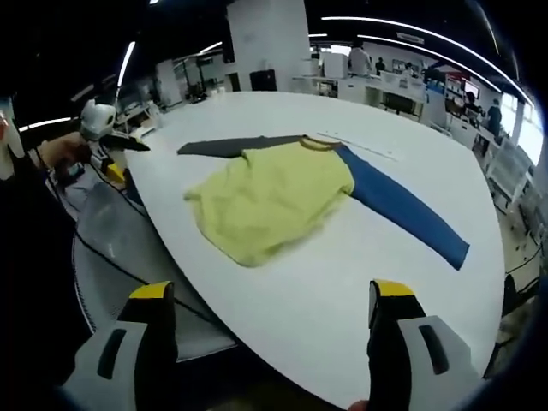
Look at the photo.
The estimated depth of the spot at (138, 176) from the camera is 552 millimetres.
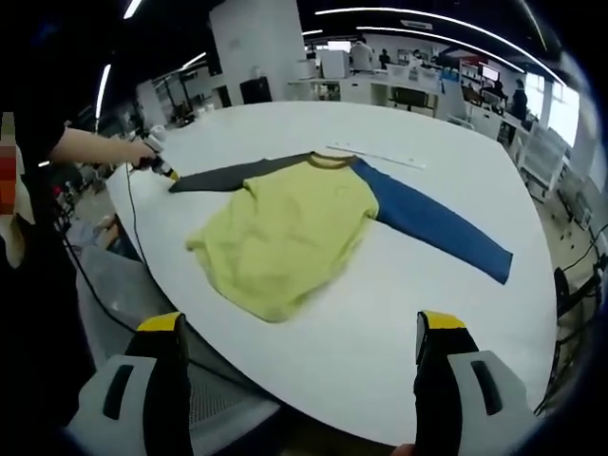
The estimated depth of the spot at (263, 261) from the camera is 325 millimetres.
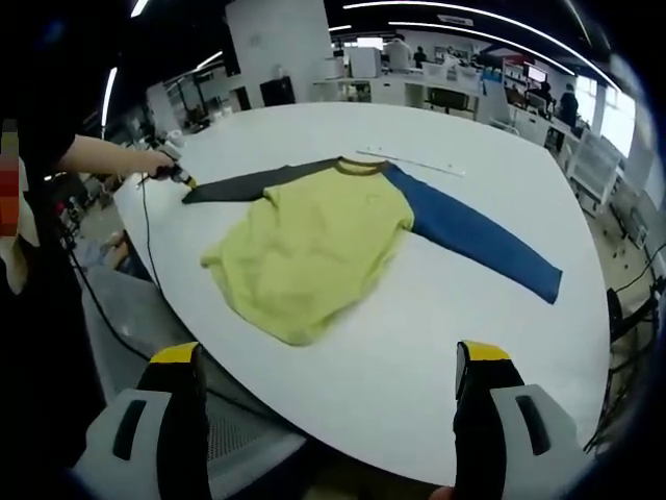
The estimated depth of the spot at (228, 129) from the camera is 1050 millimetres.
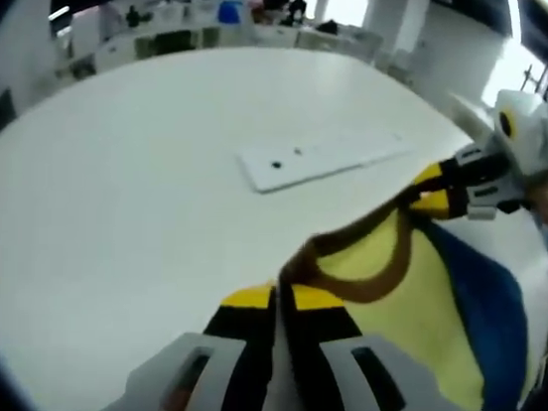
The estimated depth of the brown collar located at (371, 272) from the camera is 146 millimetres.
